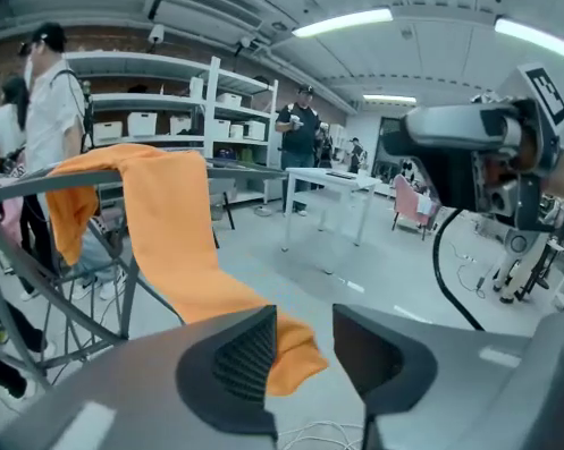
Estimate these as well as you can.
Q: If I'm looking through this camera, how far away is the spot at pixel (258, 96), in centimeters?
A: ~261.0 centimeters
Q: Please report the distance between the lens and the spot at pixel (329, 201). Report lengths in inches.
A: ~52.5 inches
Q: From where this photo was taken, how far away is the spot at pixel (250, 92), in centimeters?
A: ~239.8 centimeters
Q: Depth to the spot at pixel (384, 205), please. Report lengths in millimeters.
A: ~3683 millimeters
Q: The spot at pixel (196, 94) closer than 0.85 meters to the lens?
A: no
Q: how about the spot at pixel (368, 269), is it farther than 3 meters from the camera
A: no
